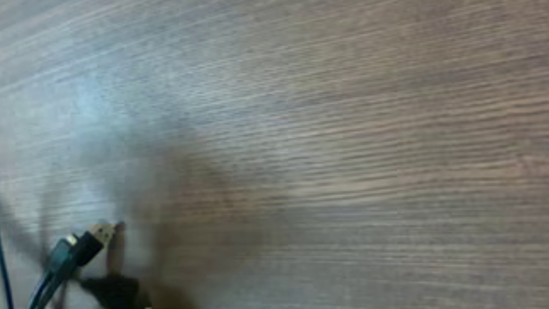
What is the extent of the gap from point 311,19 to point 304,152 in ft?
0.221

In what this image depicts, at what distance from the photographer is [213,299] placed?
305 mm

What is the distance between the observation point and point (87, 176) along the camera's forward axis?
0.347 m

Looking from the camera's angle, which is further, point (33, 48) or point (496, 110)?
point (33, 48)

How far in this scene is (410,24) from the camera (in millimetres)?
275

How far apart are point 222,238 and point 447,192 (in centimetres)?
11.7

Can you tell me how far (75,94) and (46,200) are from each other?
0.248 feet

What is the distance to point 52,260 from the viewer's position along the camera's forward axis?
1.114 ft

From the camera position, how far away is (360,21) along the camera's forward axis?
0.285 meters

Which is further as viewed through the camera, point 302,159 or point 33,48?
point 33,48

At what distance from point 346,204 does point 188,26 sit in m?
0.137

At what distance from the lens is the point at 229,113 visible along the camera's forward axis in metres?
0.309

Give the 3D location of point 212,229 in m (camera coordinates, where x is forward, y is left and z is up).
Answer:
(0.308, 0.035, -0.042)

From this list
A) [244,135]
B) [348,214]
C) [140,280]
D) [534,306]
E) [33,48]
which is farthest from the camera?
[33,48]

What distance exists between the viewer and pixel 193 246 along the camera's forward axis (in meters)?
0.312

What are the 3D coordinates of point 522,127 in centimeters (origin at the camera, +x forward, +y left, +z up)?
(25.4, -10.2, 1.0)

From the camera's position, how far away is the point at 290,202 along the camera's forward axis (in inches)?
11.47

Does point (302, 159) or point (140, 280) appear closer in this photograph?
point (302, 159)

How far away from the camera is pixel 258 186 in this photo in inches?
11.78

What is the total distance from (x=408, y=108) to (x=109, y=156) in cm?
17.9

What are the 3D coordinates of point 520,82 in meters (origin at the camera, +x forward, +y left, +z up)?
(0.256, -0.101, 0.029)

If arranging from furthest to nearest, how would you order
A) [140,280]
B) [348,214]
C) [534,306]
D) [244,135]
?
[140,280] > [244,135] > [348,214] > [534,306]

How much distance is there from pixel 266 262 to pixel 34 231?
0.177 meters
